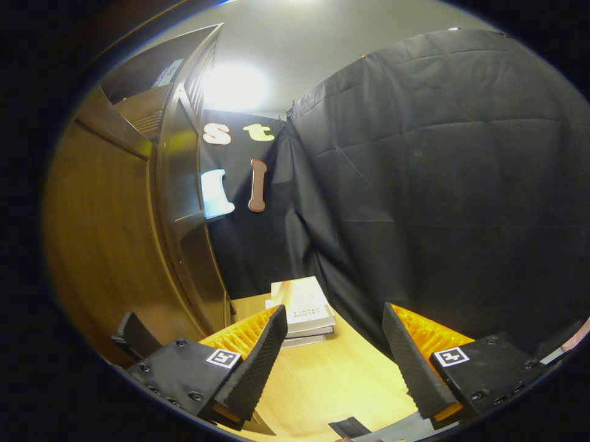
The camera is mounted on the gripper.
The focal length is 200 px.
A string stretched from the spot at pixel (208, 154) to the spot at pixel (235, 113) would measure 509mm.
The distance separating the spot at pixel (214, 178) and the spot at pixel (299, 85) is roughly 1051mm.
A string stretched from the spot at pixel (289, 170) to the spot at pixel (398, 114) would measure 740mm.
